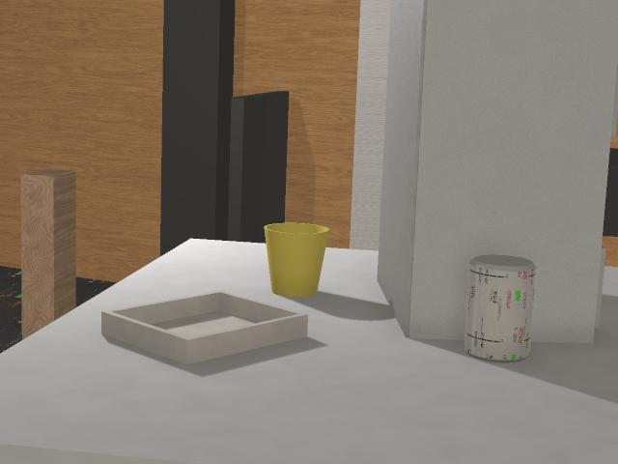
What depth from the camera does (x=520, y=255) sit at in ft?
4.071

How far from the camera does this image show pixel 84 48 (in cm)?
482.2

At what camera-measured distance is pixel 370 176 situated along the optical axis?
3867 mm

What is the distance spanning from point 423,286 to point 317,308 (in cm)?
19.2

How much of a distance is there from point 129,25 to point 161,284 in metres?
3.421

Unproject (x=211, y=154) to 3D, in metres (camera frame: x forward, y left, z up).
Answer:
(4.080, 0.380, 0.304)

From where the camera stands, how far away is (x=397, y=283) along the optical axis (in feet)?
4.408

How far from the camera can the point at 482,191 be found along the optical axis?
1226mm

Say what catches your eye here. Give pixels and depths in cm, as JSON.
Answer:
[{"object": "can", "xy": [499, 308], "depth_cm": 115.2}, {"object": "cup", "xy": [295, 257], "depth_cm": 142.6}]

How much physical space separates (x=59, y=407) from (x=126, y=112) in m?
3.920

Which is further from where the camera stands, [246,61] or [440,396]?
[246,61]

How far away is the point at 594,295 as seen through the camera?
4.110ft

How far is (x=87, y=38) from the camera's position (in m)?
4.807

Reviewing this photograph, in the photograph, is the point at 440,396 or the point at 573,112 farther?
the point at 573,112

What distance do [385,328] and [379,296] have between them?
17.5 cm

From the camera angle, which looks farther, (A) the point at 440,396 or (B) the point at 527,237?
(B) the point at 527,237

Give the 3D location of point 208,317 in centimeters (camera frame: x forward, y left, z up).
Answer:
(130.3, 12.6, -10.7)

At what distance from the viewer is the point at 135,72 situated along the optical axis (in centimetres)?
472.6
